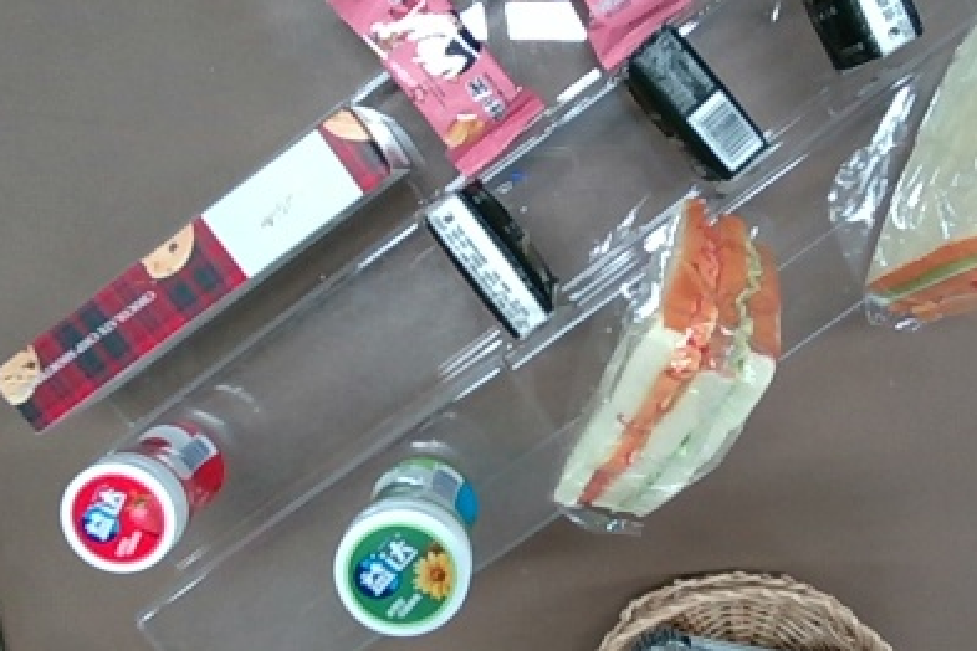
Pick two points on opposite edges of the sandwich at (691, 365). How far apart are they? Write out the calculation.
Physical span ≈ 13.8 cm
Endpoints: (620, 514), (753, 239)
Span in pixels = √((753 − 620)² + (514 − 239)²) = 305 px
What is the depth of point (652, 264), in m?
0.415
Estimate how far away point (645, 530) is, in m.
0.620
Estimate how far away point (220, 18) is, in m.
0.566
